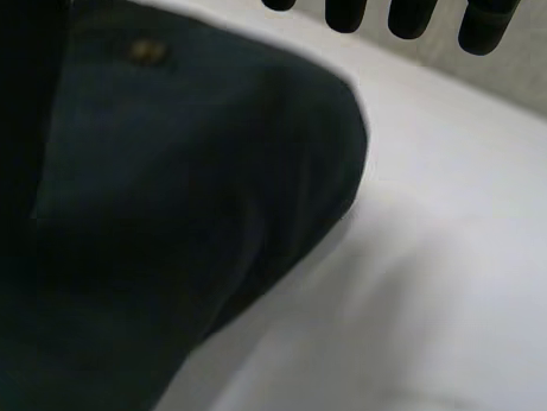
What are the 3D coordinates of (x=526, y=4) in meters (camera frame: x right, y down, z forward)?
(0.298, -0.238, 0.550)

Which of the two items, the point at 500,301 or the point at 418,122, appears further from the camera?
the point at 418,122

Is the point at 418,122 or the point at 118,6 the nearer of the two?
the point at 118,6

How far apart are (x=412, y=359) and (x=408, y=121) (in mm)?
286

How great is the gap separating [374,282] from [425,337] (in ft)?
0.115

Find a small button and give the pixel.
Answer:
(147, 50)

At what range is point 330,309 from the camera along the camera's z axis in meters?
0.207

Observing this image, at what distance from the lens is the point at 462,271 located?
0.840 ft

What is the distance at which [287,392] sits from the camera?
0.556ft

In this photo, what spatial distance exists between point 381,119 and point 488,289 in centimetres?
21.1

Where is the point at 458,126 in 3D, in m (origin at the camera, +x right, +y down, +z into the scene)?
(0.183, -0.078, 0.465)

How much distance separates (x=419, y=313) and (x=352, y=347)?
46mm

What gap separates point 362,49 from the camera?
2.079ft

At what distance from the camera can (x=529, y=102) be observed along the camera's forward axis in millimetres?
581

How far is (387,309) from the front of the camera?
0.710ft

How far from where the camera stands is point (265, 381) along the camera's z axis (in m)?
0.170

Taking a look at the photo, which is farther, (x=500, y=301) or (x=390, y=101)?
(x=390, y=101)

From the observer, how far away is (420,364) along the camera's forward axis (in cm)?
19.5
